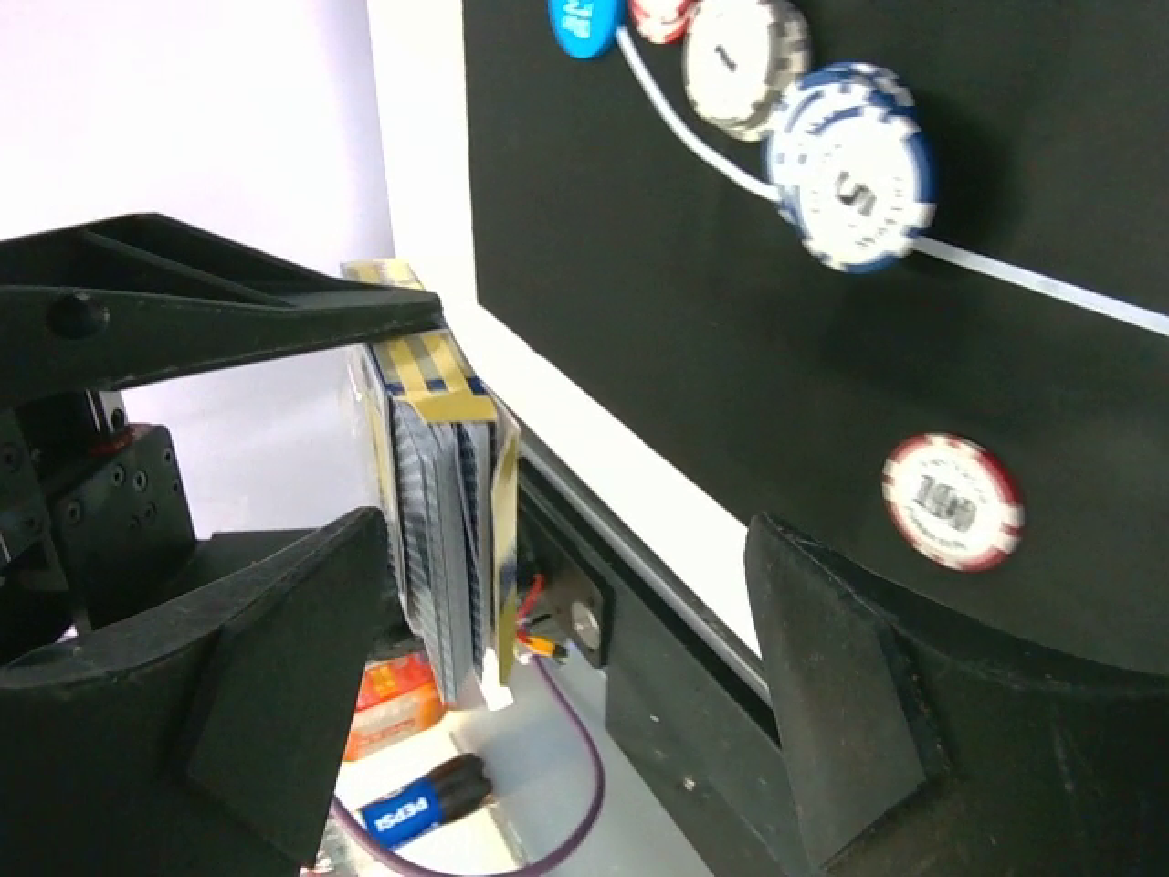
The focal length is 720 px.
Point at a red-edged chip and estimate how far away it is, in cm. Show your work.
Location: (952, 497)
Endpoints: (899, 447), (1007, 555)
Size in the image = sqrt((1007 - 899)^2 + (555 - 447)^2) = 153 px
Real size ≈ 4.1 cm
Distance = focal length * real size / size in the image = 720 * 4.1 / 153 = 19.3 cm
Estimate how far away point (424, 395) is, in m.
0.146
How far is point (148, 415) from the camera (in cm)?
62.5
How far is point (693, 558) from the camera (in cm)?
33.6
